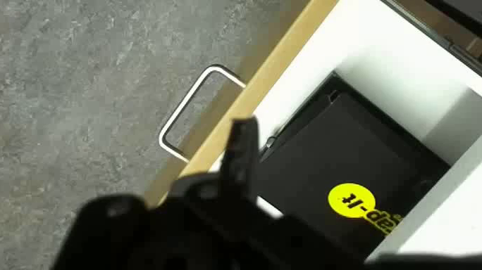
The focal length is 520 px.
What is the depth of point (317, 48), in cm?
52.7
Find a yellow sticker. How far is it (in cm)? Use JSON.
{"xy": [351, 200], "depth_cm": 54.2}
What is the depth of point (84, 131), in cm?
132.8
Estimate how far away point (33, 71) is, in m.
1.276
